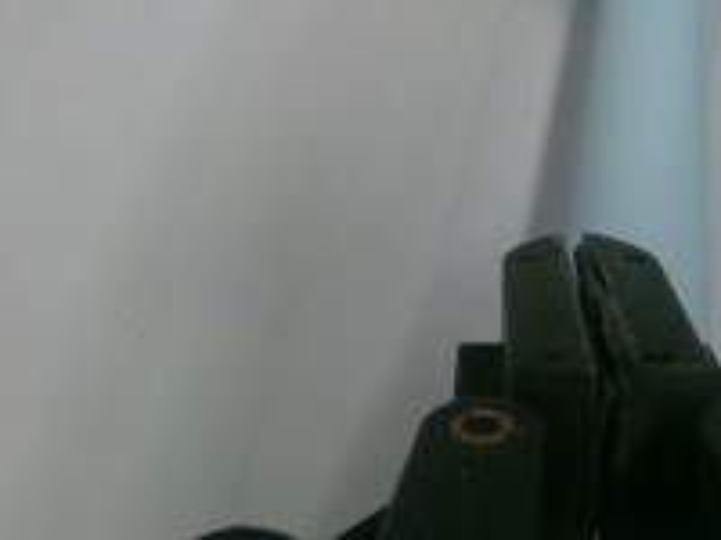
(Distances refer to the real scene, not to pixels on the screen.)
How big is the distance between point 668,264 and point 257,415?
0.085 meters

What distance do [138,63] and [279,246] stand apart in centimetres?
5.5

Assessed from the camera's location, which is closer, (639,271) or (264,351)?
(639,271)

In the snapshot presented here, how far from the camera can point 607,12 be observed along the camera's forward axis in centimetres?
15.1

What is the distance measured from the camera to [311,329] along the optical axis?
162mm

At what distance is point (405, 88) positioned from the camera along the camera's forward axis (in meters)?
0.168

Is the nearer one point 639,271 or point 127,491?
point 639,271

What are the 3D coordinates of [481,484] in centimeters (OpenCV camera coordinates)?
(1.0, 1.7, 6.1)

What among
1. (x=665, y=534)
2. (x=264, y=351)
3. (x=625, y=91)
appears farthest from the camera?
(x=264, y=351)

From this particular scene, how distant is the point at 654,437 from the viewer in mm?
70

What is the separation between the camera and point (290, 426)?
0.522ft

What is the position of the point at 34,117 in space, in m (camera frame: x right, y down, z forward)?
(-0.071, -0.034, 0.188)

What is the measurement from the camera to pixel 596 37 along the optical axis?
6.00 inches

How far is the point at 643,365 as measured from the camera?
70mm

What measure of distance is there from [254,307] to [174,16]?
2.79 inches

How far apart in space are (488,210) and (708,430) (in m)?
0.098

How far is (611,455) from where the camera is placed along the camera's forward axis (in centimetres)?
7.2

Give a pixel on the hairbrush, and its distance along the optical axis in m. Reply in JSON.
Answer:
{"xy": [647, 91], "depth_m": 0.141}
